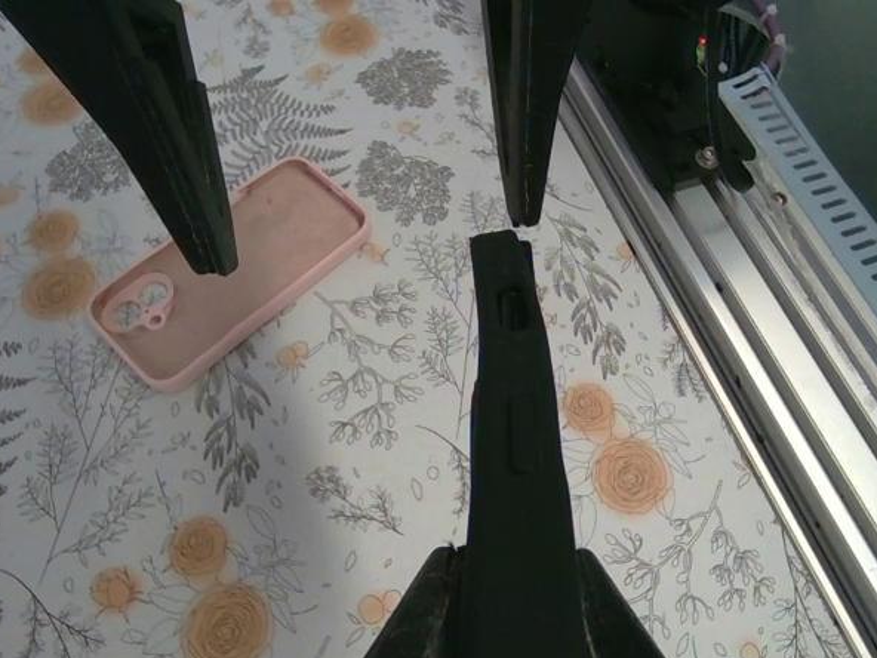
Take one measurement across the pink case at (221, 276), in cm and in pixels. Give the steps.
Real size ~ 15.3 cm
Opposite edges: (121, 356), (336, 185)
Size in pixels = sqrt((336 - 121)**2 + (356 - 185)**2) = 275 px
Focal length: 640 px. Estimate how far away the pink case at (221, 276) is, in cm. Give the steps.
Depth = focal length * real size / size in pixels = 640 * 15.3 / 275 = 35.6 cm
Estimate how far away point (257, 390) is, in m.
0.336
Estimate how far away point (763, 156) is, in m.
0.414
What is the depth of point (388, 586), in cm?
29.8
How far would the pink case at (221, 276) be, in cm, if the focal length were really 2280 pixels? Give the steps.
Depth = focal length * real size / size in pixels = 2280 * 15.3 / 275 = 126.9 cm
